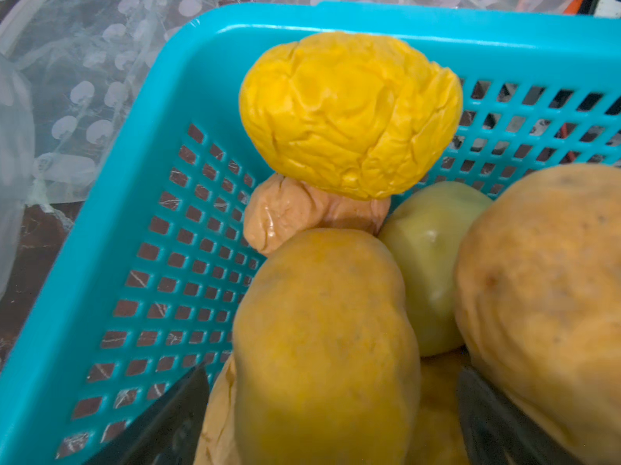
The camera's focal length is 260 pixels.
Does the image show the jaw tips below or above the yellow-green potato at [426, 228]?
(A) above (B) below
B
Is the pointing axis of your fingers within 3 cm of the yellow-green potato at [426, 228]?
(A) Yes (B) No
B
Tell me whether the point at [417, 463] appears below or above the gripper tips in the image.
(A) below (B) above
A
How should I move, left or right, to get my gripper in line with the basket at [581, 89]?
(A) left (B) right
B
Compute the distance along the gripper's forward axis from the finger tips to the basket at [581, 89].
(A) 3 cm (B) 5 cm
B
